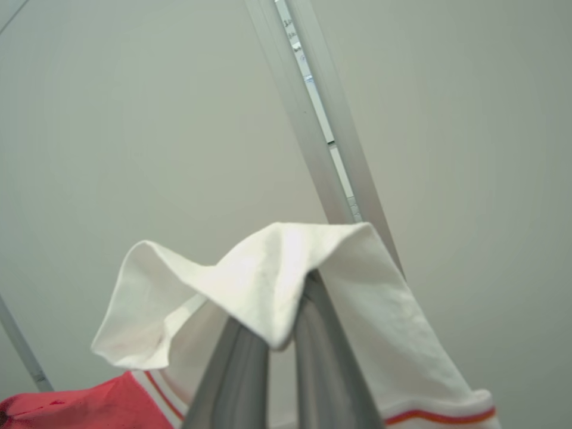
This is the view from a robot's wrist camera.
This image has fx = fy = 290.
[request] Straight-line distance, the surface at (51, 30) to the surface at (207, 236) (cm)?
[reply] ~43.2cm
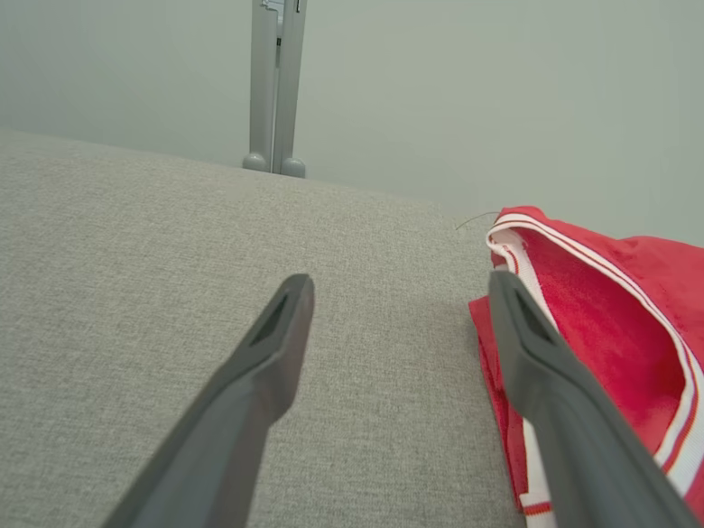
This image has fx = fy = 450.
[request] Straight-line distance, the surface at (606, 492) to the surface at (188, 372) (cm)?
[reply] ~19.8cm
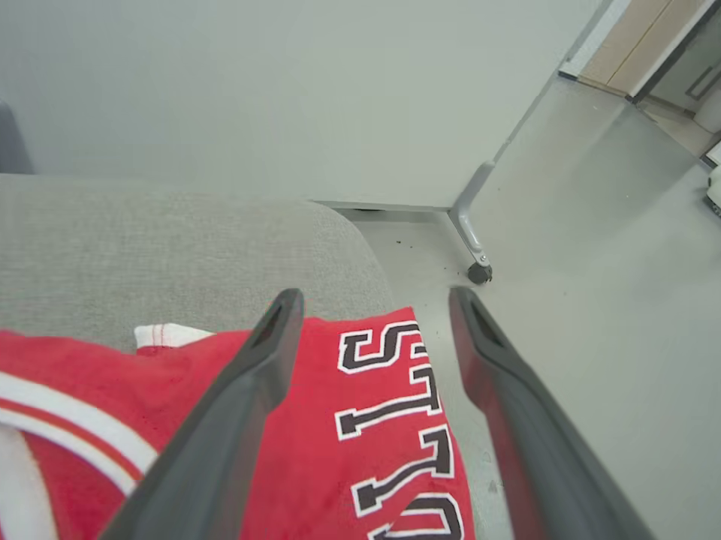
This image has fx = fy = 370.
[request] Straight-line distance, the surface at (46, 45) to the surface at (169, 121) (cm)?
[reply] ~15.6cm
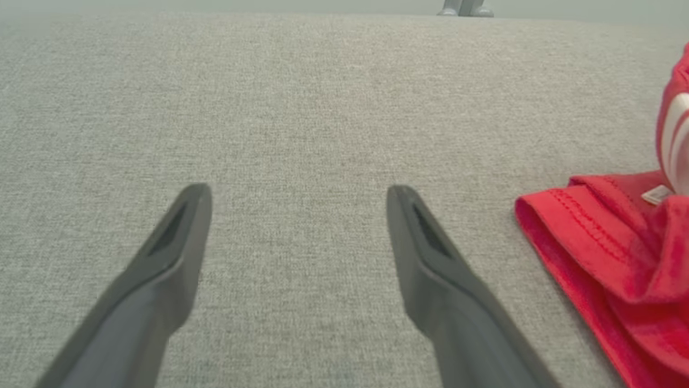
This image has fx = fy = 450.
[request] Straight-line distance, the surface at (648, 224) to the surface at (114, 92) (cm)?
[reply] ~26.4cm
